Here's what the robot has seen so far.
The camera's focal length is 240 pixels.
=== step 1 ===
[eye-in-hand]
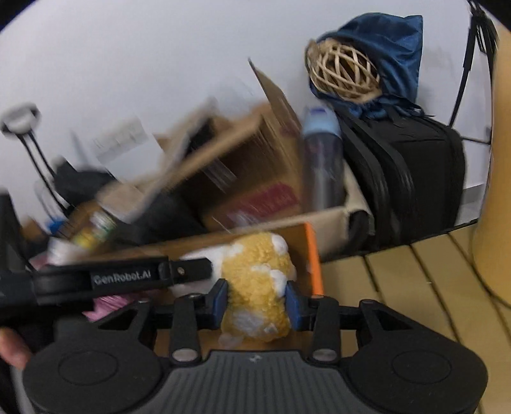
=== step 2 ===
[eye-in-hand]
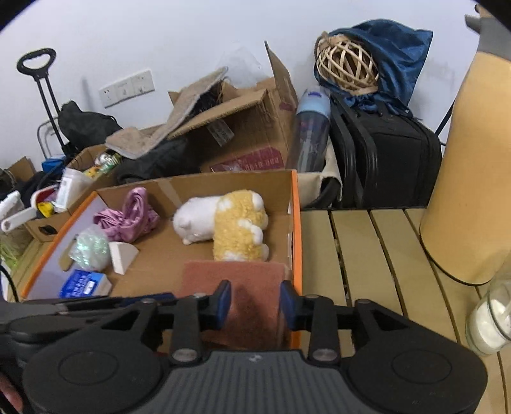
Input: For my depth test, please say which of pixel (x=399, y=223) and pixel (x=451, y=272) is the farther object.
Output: pixel (x=399, y=223)
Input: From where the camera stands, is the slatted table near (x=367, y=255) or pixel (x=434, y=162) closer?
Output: slatted table near (x=367, y=255)
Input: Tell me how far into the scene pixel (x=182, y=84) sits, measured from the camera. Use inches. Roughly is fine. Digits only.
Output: 28
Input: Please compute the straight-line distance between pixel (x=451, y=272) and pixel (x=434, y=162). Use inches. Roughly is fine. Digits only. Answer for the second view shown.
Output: 14
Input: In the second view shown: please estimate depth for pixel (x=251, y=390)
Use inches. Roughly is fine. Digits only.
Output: 2
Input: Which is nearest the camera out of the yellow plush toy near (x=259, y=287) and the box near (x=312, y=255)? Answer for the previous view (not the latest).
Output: yellow plush toy
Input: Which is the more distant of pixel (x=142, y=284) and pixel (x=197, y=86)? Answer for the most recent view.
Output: pixel (x=197, y=86)
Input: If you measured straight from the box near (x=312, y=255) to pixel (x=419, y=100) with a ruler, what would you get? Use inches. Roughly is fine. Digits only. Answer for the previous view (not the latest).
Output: 32
